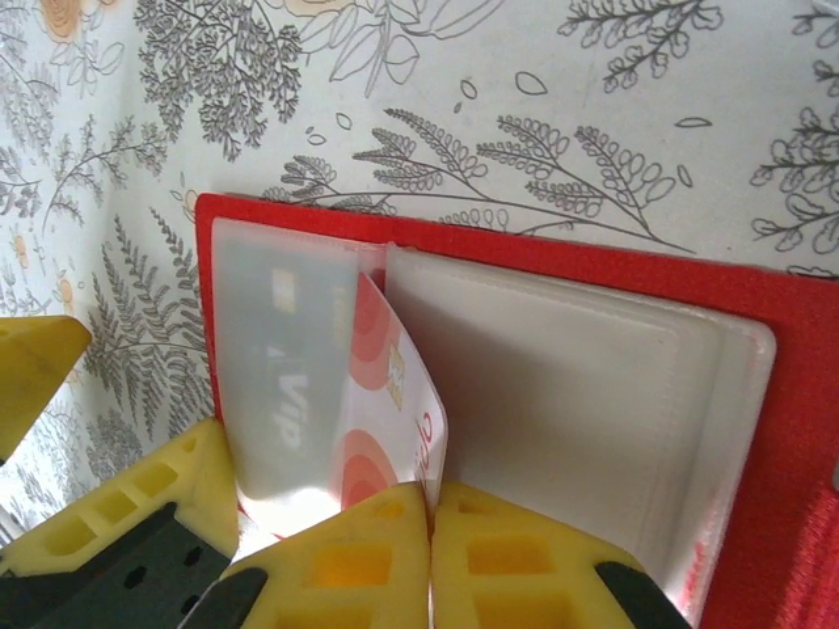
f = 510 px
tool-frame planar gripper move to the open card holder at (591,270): right: 2.9 cm and up: 4.1 cm
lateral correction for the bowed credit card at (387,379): left: 0.9 cm
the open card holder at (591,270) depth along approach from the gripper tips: 1.5 cm
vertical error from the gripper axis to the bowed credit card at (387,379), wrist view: up: 1.2 cm
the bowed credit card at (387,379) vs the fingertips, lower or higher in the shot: higher
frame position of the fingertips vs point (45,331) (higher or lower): lower
